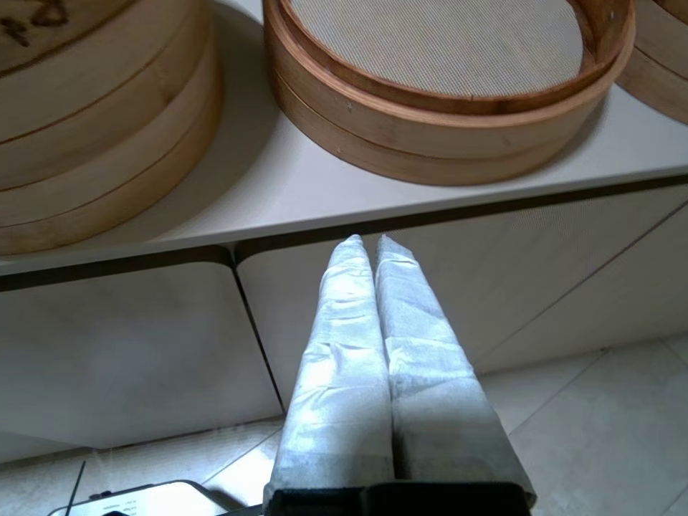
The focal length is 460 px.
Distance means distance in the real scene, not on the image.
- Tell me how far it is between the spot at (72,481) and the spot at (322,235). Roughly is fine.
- 114cm or so.
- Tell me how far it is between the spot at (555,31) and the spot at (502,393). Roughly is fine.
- 90cm or so.
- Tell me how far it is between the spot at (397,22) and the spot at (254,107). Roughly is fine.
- 13cm or so.
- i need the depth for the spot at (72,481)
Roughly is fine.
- That's 109cm.
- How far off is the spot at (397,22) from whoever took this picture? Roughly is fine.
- The depth is 35cm.
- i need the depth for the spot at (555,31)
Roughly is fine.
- Depth: 36cm.
